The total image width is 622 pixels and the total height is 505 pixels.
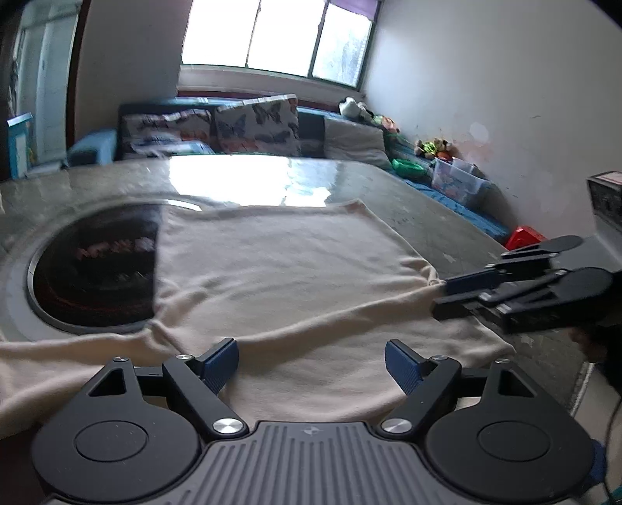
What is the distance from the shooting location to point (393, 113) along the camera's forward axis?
8.079 ft

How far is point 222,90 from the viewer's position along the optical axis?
1.933m

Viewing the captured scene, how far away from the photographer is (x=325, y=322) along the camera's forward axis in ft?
0.645

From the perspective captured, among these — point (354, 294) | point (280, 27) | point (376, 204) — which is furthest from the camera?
point (280, 27)

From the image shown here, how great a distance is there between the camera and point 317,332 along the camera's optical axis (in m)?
0.190

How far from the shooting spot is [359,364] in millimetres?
177

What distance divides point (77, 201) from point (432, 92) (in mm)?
2669

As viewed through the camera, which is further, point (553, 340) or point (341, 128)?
point (341, 128)

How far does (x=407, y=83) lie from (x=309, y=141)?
1.236 m

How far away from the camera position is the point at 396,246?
333 millimetres

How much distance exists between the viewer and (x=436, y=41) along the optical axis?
178.3cm

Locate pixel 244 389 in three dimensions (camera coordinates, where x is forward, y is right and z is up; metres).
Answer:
(0.145, -0.037, -0.063)

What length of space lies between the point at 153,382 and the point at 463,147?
8.054 ft

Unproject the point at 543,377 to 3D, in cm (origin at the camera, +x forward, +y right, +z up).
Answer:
(19.9, 22.4, -10.2)

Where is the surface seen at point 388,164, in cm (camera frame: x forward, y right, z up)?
(212.5, 59.9, 86.6)

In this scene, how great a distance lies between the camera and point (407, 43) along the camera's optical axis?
2047mm

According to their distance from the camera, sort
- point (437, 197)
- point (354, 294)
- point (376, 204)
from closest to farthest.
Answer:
point (354, 294), point (376, 204), point (437, 197)

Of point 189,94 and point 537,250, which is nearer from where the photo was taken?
point 537,250

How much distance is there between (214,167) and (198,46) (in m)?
2.466

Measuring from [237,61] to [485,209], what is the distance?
2524 mm

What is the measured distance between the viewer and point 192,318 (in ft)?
0.601

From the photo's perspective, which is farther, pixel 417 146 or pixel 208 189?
pixel 417 146

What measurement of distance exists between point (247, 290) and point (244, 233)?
0.093 metres
